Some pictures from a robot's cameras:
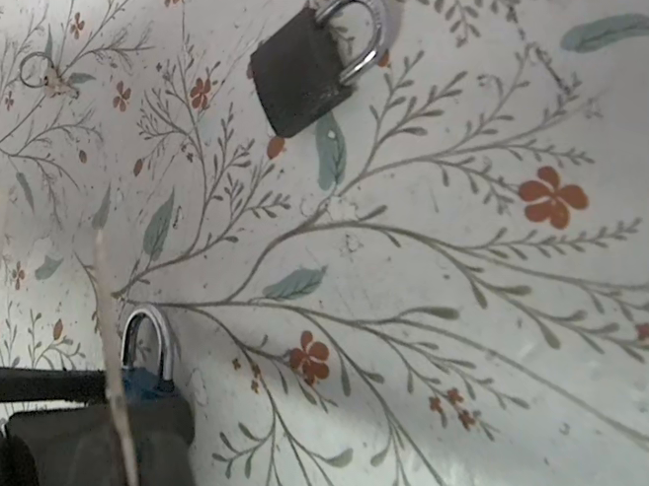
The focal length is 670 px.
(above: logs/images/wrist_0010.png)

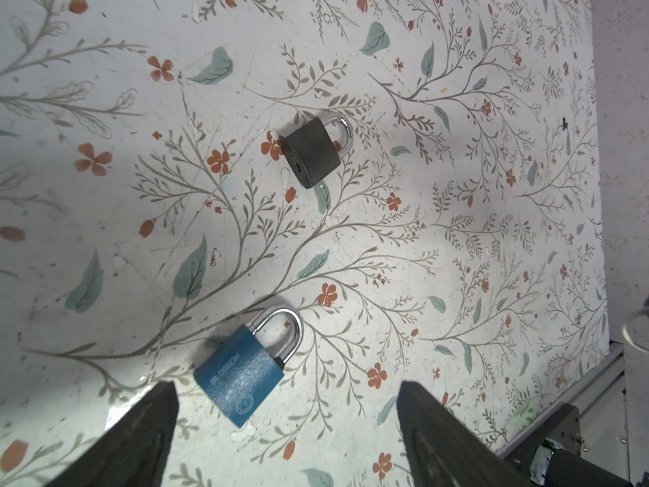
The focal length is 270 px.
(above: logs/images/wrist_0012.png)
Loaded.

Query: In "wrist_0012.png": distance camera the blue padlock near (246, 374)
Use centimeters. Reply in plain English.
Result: 13.8 centimetres or so.
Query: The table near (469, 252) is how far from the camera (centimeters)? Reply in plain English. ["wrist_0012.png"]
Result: 27.9 centimetres, roughly.
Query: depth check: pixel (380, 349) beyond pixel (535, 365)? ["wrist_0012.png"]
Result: No.
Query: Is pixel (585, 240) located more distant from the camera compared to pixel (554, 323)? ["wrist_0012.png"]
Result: Yes.
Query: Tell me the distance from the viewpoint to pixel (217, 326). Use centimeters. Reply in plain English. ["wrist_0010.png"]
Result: 25.9 centimetres, roughly.
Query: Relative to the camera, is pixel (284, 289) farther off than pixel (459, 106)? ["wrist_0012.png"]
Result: No.
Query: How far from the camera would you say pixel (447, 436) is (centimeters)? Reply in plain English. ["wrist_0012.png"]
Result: I'd estimate 7.5 centimetres.
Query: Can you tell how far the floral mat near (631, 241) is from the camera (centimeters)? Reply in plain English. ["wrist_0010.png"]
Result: 17.5 centimetres, roughly.
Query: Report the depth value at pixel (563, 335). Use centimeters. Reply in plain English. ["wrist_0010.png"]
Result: I'd say 18.5 centimetres.
